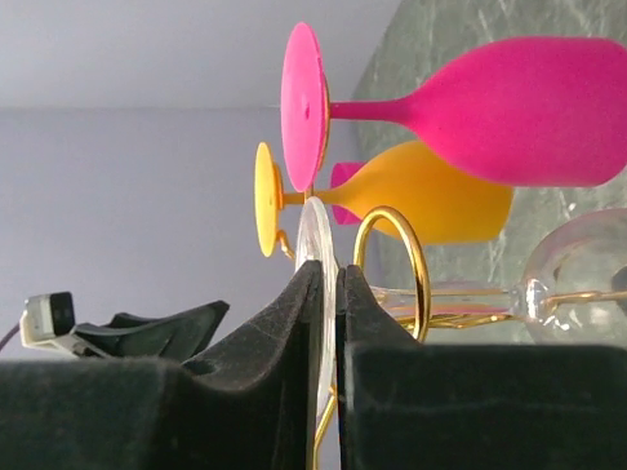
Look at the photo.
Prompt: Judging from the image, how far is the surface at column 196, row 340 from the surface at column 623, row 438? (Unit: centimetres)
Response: 46.9 cm

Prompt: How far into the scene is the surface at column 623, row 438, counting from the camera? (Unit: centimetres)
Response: 3.1 cm

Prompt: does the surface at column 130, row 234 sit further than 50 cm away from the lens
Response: yes

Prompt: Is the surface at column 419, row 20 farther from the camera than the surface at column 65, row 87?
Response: no

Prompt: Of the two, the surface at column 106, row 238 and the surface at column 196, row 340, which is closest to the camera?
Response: the surface at column 196, row 340

